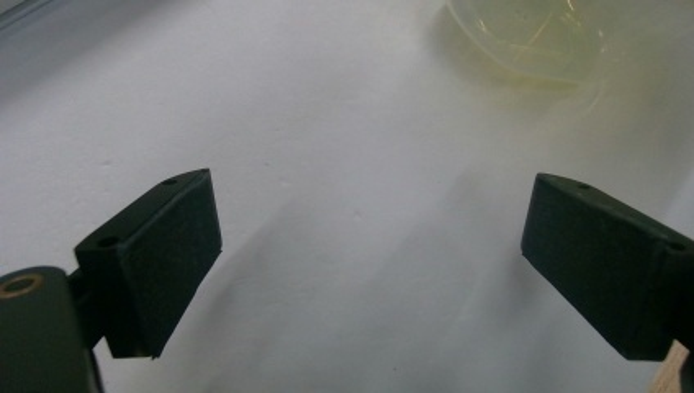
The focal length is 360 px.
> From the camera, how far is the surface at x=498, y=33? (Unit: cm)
about 15.3 cm
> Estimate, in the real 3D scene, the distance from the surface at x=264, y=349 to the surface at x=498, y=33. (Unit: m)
about 0.155 m
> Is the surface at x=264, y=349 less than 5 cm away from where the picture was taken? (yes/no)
no
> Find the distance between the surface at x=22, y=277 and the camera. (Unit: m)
about 0.062 m
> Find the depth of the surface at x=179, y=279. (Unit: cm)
about 7.7 cm
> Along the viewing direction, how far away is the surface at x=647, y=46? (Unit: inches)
about 5.9 in
